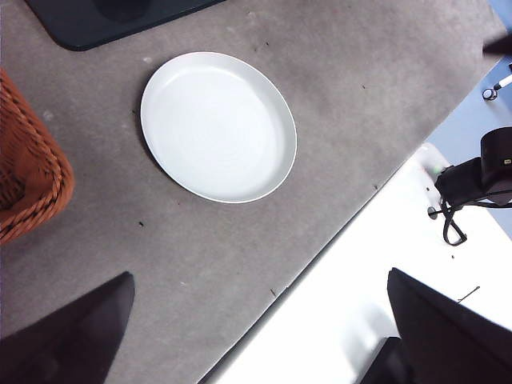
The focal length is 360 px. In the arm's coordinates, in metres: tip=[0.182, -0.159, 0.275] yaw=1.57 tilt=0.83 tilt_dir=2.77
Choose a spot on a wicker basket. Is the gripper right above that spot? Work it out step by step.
Wicker basket: at (36, 174)
Where the gripper would land: (161, 323)
Offset right in the picture ≈ -0.118 m
Offset up in the picture ≈ 0.109 m
Picture right, in the arm's axes = (cos(yaw), sin(yaw)) = (cos(1.57), sin(1.57)) = (0.001, 1.000)
Picture up, in the arm's axes = (-sin(yaw), cos(yaw)) = (-1.000, 0.001)
Move = offset right × picture right + offset up × picture up = -0.118 × (0.001, 1.000) + 0.109 × (-1.000, 0.001) = (-0.109, -0.118) m
Target = tip + move = (0.182, -0.159) + (-0.109, -0.118) = (0.073, -0.277) m
Distance to move = √((-0.109)² + (-0.118)²) = 0.161 m
Lined up (within 0.02 m)? 0.161 ≥ 0.02, so no
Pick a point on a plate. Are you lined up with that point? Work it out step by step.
Plate: at (218, 120)
Where the gripper would land: (161, 323)
Offset right in the picture ≈ 0.039 m
Offset up in the picture ≈ 0.227 m
Picture right, in the arm's axes = (cos(yaw), sin(yaw)) = (cos(1.57), sin(1.57)) = (0.001, 1.000)
Picture up, in the arm's axes = (-sin(yaw), cos(yaw)) = (-1.000, 0.001)
Move = offset right × picture right + offset up × picture up = 0.039 × (0.001, 1.000) + 0.227 × (-1.000, 0.001) = (-0.227, 0.039) m
Target = tip + move = (0.182, -0.159) + (-0.227, 0.039) = (-0.045, -0.120) m
Distance to move = √((-0.227)² + 0.039²) = 0.230 m
Lined up (within 0.02 m)? 0.230 ≥ 0.02, so no
